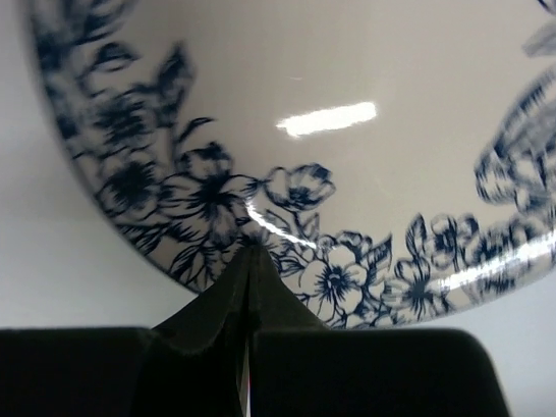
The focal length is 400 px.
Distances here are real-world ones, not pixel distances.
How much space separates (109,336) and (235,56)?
10.6 cm

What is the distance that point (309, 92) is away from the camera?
0.434 ft

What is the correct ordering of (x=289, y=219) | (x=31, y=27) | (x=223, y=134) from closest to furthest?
(x=31, y=27) < (x=223, y=134) < (x=289, y=219)

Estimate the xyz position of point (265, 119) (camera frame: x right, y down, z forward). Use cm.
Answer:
(-0.4, -3.0, 13.4)

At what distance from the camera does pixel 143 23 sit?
113mm

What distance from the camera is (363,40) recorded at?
0.126m

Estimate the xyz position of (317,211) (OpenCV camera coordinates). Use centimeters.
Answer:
(1.5, 0.1, 15.5)

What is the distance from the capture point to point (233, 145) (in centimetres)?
13.6

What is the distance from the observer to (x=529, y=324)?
9.85 inches

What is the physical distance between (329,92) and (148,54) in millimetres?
58

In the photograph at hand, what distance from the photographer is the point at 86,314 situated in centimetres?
17.9

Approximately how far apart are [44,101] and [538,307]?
270 mm

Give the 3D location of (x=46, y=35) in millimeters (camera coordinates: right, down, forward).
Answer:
(-65, -49, 110)

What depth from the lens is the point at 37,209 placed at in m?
0.142

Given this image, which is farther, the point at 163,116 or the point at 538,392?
the point at 538,392

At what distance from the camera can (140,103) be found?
12.4 centimetres

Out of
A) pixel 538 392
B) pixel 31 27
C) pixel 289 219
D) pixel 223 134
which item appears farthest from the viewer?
pixel 538 392

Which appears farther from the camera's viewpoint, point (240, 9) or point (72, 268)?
point (72, 268)

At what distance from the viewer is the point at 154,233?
146mm

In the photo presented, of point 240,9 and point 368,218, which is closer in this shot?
point 240,9

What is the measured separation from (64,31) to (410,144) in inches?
4.67

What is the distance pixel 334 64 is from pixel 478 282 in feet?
0.412

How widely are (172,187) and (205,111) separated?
0.029 metres
